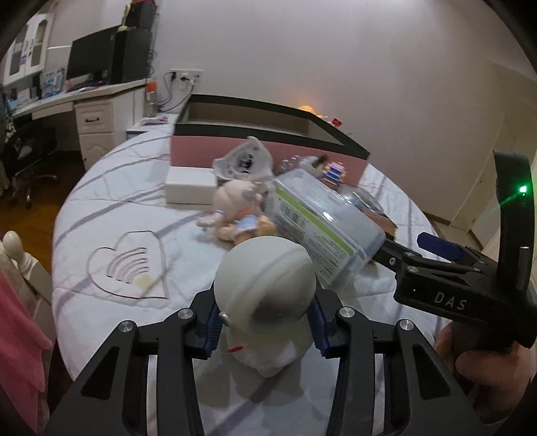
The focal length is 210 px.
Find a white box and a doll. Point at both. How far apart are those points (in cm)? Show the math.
White box: pixel (189, 185), depth ~ 18.0 cm
Doll: pixel (237, 220), depth ~ 16.3 cm
Gap in the image plane ~ 5.8 cm
Depth gap = 18.0 - 16.3 = 1.7 cm
Total distance = sqrt(gap in the image plane**2 + depth gap**2) = sqrt(5.8**2 + 1.7**2) = 6.0 cm
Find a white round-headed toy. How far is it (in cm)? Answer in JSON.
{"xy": [265, 279], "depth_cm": 7.4}
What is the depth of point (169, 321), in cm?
6.7
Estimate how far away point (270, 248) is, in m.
0.083
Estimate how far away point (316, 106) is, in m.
1.316
